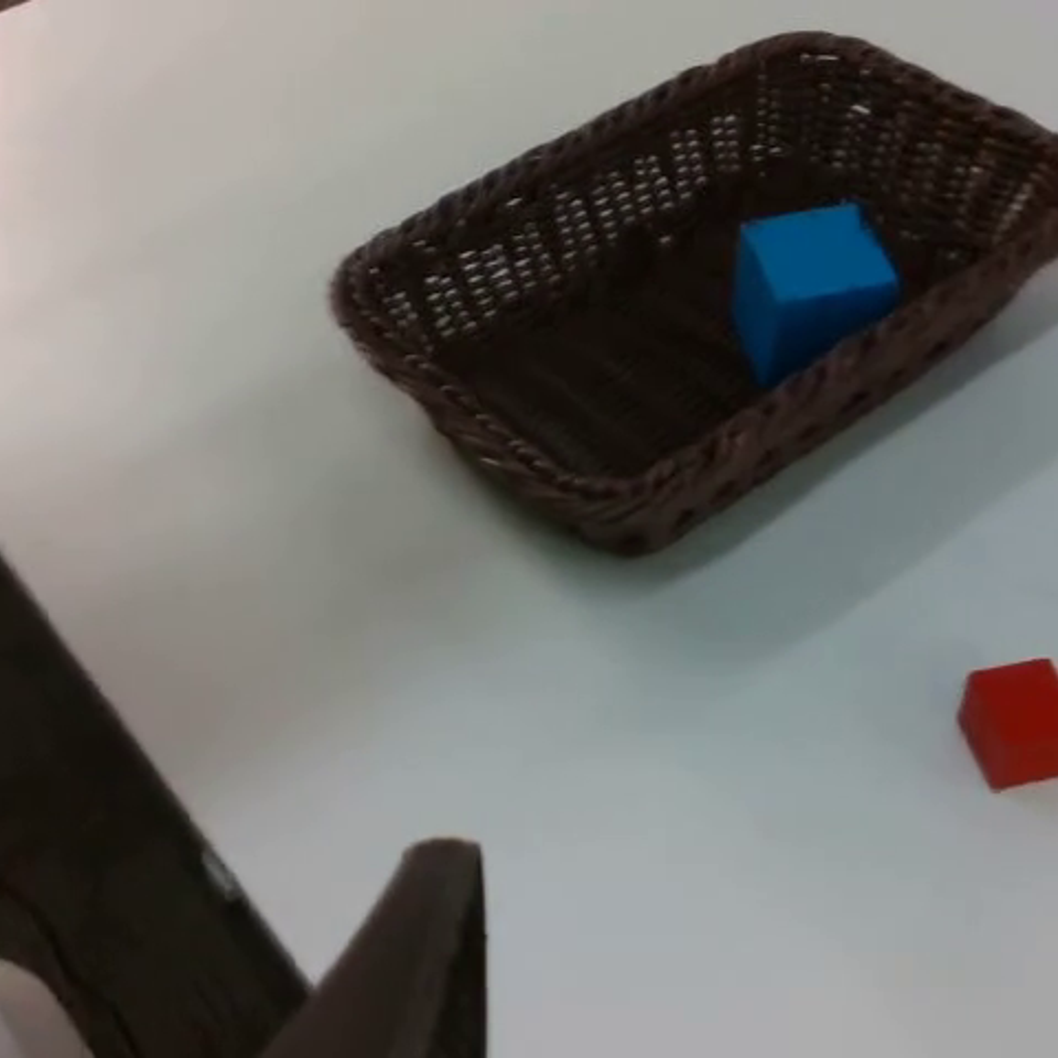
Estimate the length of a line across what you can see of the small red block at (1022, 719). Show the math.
Physical span ≈ 3.7 cm
Edge pixels: (1011, 667), (1036, 779)
Apparent span = √((1036 − 1011)² + (779 − 667)²) = 115 px
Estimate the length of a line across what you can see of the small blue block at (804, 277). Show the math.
Physical span ≈ 6.5 cm
Edge pixels: (734, 319), (874, 236)
Apparent span = √((874 − 734)² + (319 − 236)²) = 163 px
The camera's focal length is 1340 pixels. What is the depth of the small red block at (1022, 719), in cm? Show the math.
Distance from the camera = focal length × physical span ÷ apparent span = 1340 × 3.7 ÷ 115 = 43.1 cm
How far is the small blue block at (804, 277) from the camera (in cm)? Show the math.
Distance from the camera = focal length × physical span ÷ apparent span = 1340 × 6.5 ÷ 163 = 53.4 cm
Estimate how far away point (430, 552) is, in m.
0.53
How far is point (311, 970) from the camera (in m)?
0.42
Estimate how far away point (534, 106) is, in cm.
74.7
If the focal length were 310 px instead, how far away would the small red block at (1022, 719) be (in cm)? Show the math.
Distance from the camera = focal length × physical span ÷ apparent span = 310 × 3.7 ÷ 115 = 10.0 cm
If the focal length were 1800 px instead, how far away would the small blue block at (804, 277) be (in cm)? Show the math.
Distance from the camera = focal length × physical span ÷ apparent span = 1800 × 6.5 ÷ 163 = 71.8 cm
